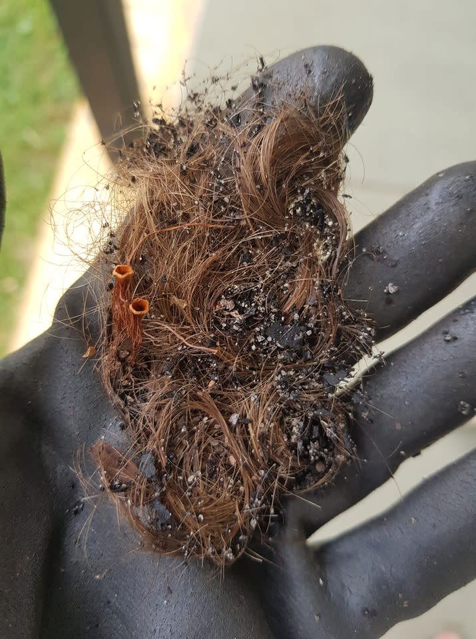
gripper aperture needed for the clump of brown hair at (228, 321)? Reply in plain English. Around 5.3 cm, I'd say.
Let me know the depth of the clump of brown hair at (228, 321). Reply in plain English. Somewhere near 15.4 cm.
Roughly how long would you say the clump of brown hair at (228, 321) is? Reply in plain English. About 9.0 cm, I think.
